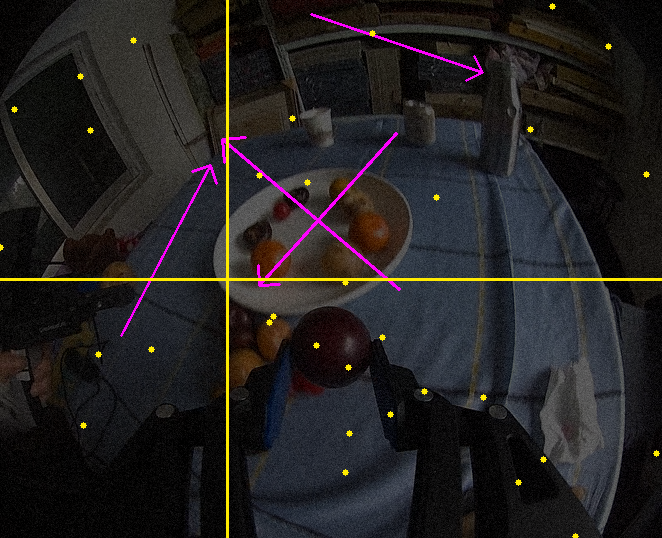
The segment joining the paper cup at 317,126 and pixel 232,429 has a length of 57.9 cm.
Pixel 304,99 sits 119.0 cm from the camera.
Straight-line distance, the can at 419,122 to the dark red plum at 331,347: 48.5 cm.
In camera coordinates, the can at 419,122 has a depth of 40.7 cm.
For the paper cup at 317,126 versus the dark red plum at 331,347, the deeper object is the paper cup.
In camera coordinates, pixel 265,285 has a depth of 29.7 cm.
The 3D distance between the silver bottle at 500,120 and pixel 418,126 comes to 17.3 cm.
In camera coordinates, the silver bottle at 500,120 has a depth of 28.1 cm.
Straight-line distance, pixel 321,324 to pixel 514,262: 26.8 cm.
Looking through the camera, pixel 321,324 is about 11.0 cm away.
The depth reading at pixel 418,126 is 41.4 cm.
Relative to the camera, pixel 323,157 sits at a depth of 49.7 cm.
